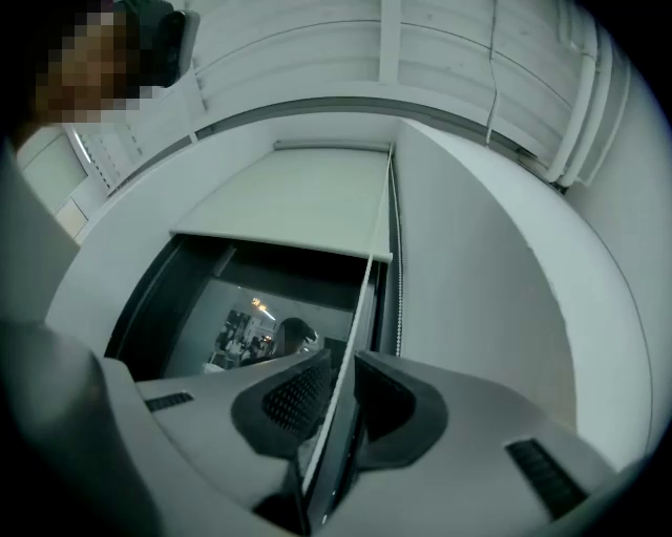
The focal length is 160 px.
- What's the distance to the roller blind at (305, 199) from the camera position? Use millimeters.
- 447 millimeters.
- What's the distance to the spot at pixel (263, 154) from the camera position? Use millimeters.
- 757 millimeters.
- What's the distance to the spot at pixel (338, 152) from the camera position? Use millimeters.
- 750 millimeters.
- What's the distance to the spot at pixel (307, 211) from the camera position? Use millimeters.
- 412 millimeters.
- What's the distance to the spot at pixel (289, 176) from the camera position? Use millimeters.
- 557 millimeters.
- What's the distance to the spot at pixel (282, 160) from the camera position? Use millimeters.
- 688 millimeters.
